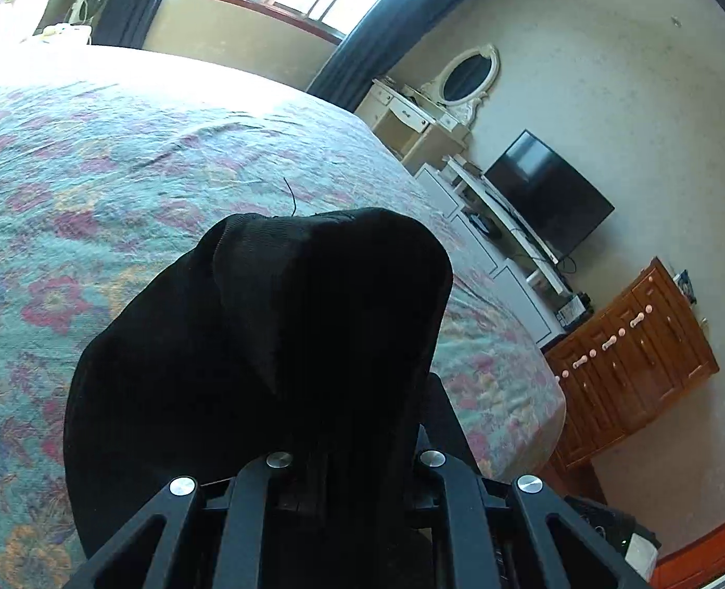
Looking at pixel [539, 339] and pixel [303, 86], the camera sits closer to pixel [539, 339].
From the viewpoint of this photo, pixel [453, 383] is 48.2 centimetres away.
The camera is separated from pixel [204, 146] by 52.7 centimetres.
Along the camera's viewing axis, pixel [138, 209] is 33.7 centimetres out.
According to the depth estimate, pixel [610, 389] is 115.7 centimetres from the camera.
